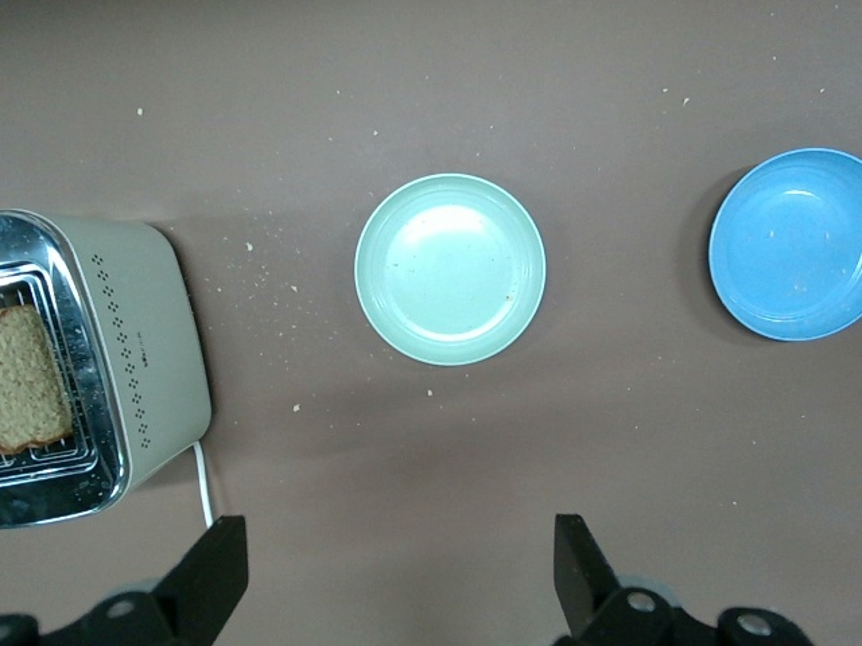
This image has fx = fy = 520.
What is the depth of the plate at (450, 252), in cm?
53.6
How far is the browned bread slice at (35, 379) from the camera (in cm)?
41.3
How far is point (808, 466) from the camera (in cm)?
58.8
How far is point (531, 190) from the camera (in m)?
0.549
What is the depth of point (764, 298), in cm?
55.4
